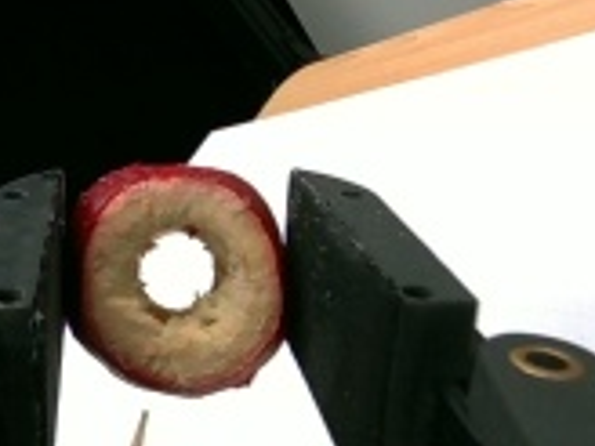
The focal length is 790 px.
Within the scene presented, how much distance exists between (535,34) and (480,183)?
131 mm

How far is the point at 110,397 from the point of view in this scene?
0.412 metres

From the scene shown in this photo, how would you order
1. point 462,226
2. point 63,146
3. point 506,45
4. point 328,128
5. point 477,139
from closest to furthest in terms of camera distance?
point 462,226, point 477,139, point 506,45, point 328,128, point 63,146

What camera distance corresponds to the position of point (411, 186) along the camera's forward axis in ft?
1.292

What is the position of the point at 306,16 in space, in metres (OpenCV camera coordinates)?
(0.015, -0.458, 1.781)

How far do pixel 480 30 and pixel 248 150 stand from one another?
0.160 meters

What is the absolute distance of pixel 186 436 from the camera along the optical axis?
34.9 centimetres

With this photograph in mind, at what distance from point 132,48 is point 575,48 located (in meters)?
1.200

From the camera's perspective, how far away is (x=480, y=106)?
0.409 m

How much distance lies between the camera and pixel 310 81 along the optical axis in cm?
60.7

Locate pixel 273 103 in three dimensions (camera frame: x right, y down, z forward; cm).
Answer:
(-2.0, -9.2, 61.8)

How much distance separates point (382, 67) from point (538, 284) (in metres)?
0.269

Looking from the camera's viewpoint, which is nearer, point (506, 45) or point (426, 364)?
point (426, 364)

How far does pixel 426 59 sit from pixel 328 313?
43.4 centimetres

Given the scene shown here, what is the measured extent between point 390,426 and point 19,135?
135.0 centimetres

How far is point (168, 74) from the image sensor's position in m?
1.541

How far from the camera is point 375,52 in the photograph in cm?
57.3

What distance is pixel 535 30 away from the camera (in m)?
0.459

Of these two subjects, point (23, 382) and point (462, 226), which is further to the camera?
point (462, 226)

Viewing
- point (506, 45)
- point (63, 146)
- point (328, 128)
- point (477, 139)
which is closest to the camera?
point (477, 139)

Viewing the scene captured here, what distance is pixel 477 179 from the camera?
14.50 inches

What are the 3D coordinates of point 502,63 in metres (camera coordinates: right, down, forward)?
(0.099, -0.081, 0.427)
